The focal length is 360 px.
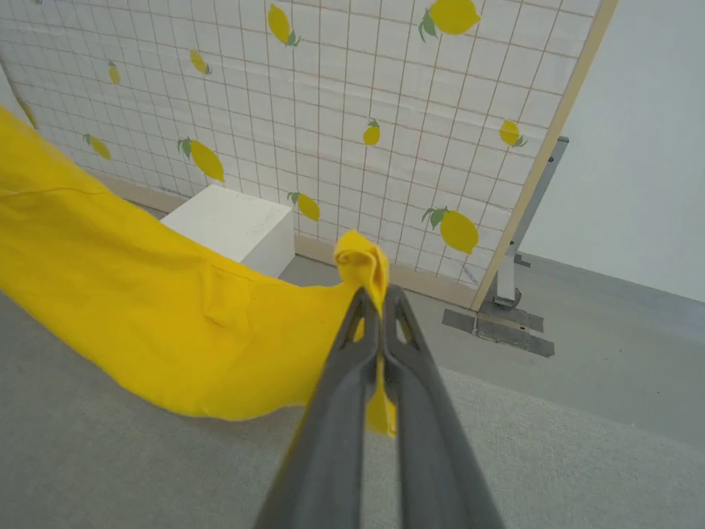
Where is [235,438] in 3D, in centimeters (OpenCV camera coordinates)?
(-7.7, 11.6, 24.4)

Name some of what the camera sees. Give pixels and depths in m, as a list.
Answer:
- grey tabletop [44,441]: 0.230 m
- white box [233,223]: 0.790 m
- lemon-print wall panel [353,89]: 0.626 m

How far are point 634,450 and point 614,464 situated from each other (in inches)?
1.21

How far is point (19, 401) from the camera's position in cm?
24.8

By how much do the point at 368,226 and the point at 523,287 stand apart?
1.405 ft

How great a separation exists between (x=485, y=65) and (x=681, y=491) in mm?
547

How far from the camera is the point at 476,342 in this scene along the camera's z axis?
2.516ft

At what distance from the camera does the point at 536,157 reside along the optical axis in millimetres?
582

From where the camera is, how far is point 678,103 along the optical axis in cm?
61.1

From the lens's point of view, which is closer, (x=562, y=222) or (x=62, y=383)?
(x=62, y=383)

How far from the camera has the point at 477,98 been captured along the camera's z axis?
56.2 centimetres

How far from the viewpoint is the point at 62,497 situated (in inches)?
8.19

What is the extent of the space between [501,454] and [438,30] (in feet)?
1.819

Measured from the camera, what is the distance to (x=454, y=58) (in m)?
0.541

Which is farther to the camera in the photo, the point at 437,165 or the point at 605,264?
the point at 605,264

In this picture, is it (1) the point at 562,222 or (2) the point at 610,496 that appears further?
(1) the point at 562,222

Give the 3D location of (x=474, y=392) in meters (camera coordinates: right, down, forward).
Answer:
(0.104, 0.109, 0.304)

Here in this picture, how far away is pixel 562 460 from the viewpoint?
0.256 m
